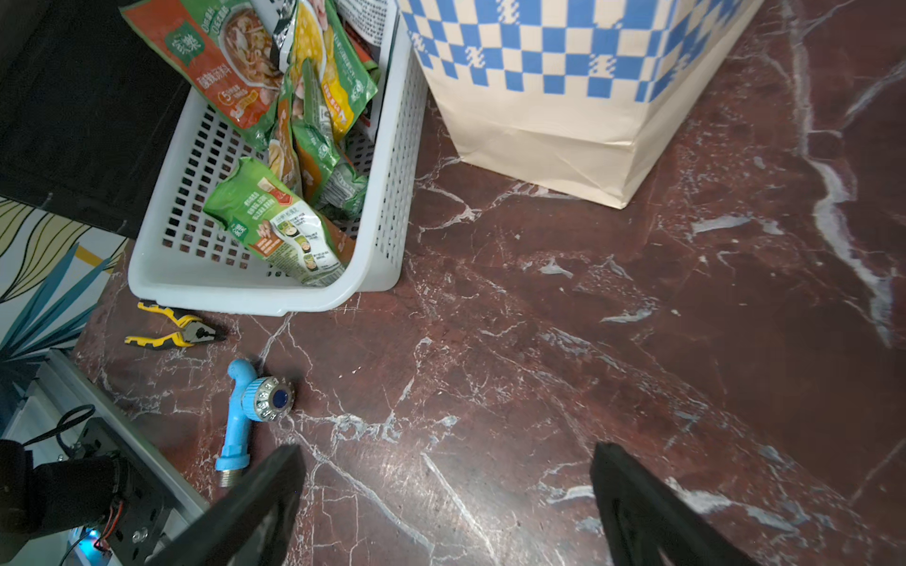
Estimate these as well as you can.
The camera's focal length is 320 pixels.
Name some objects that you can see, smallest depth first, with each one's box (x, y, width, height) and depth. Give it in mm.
1. checkered paper bag: [397, 0, 365, 208], 174 mm
2. green food packet: [203, 157, 152, 130], 276 mm
3. green food packet: [290, 0, 88, 141], 284 mm
4. blue plastic faucet: [215, 359, 79, 128], 284 mm
5. green food packet: [268, 75, 34, 119], 302 mm
6. white plastic basket: [128, 31, 299, 285], 317 mm
7. green food packet: [120, 0, 162, 150], 355 mm
8. yellow pliers: [125, 300, 96, 50], 376 mm

